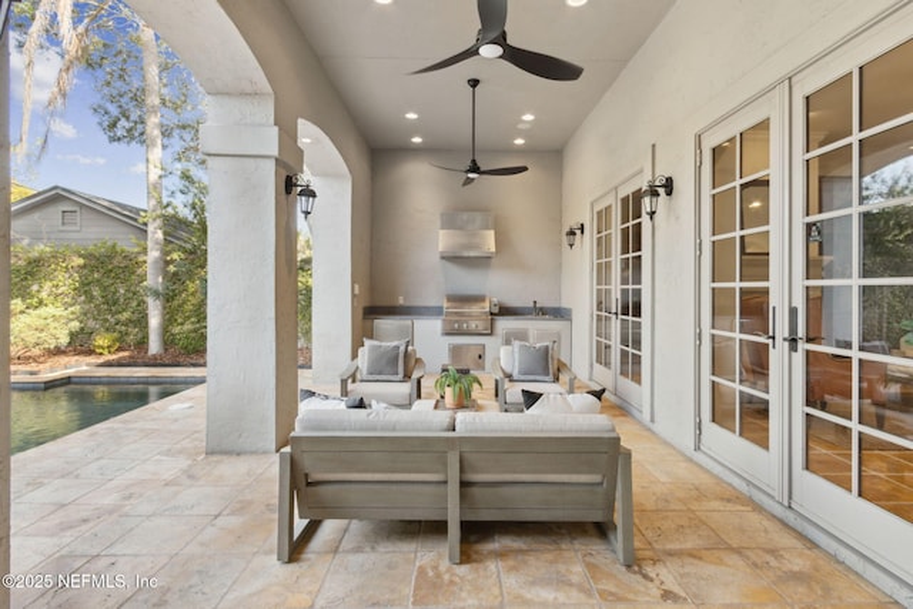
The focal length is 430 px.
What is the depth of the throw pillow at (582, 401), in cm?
224.0
